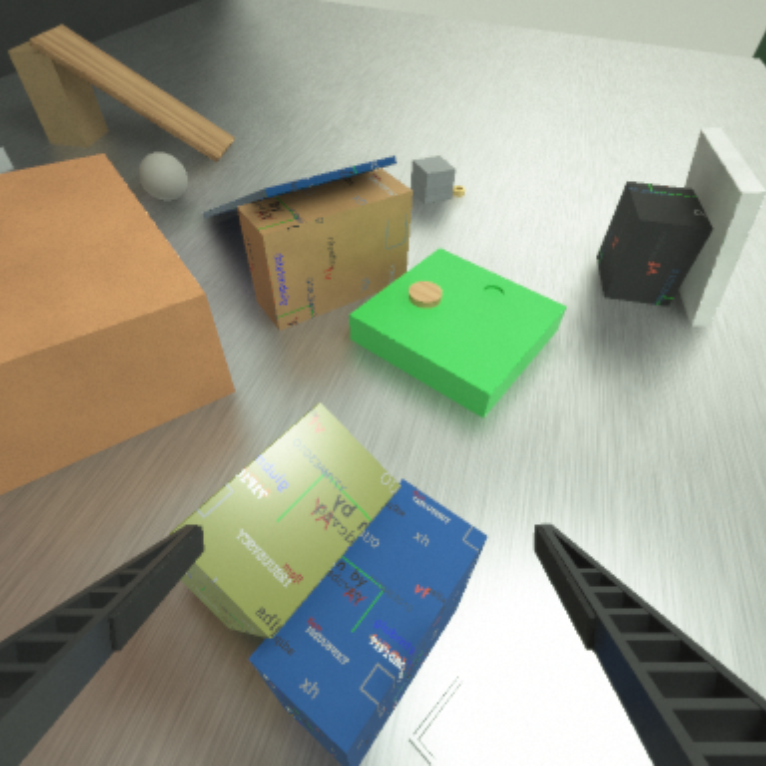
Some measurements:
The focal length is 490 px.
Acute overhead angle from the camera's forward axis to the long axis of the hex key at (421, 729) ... 44°
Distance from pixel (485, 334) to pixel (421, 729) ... 0.234 m
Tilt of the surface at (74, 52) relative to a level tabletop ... 30°
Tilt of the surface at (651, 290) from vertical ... 0°
